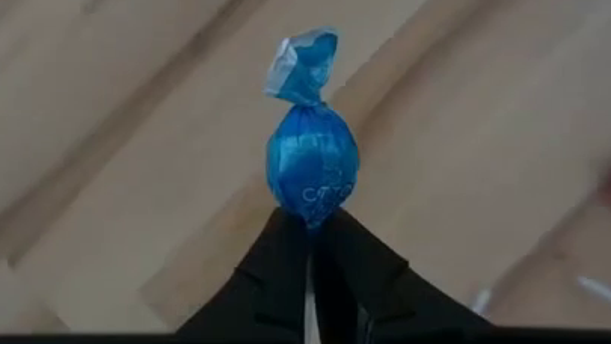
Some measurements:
The blue lollipop at (310, 160) — depth?
[a] 0.15 metres [b] 0.09 metres [c] 0.06 metres
Answer: b
how far is it point (391, 2) to the blue lollipop at (310, 160)
[a] 0.11 metres [b] 0.17 metres
Answer: a
What depth does the camera see point (316, 70) at?
[a] 0.09 metres [b] 0.05 metres
Answer: a
does point (359, 186) exceed 0.12 metres in distance from the camera
[a] Yes [b] No
Answer: a
Distance of point (391, 2) from the lens?
[a] 0.33 metres [b] 0.62 metres [c] 0.10 metres [d] 0.18 metres
Answer: d
